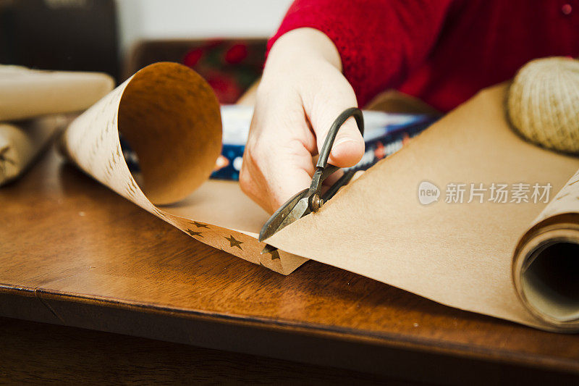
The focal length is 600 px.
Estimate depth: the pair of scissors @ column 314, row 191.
Around 20.9 inches.

